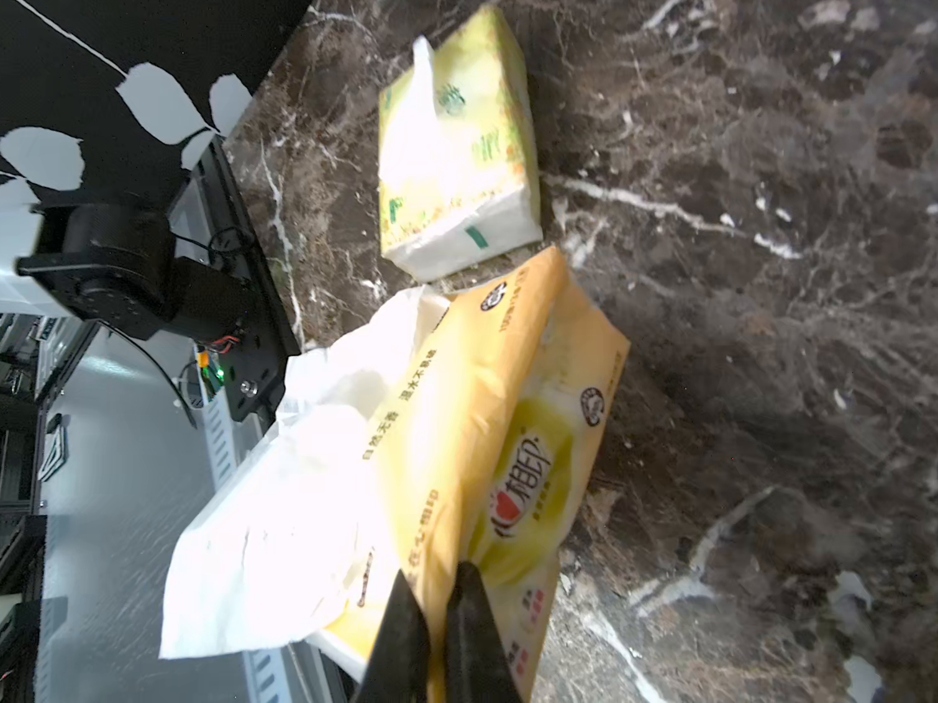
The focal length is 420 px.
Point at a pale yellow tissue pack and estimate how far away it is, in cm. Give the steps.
Location: (484, 435)
Opposite edges: (429, 631), (536, 255)
Size in the image = √((536 - 429)² + (631 - 255)²) = 391 px
Physical size ≈ 8.9 cm
Depth = focal length · physical size / size in the image = 420 · 8.9 / 391 = 9.6 cm
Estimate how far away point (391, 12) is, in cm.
39.0
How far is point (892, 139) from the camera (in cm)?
16.0
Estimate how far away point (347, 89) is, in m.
0.40
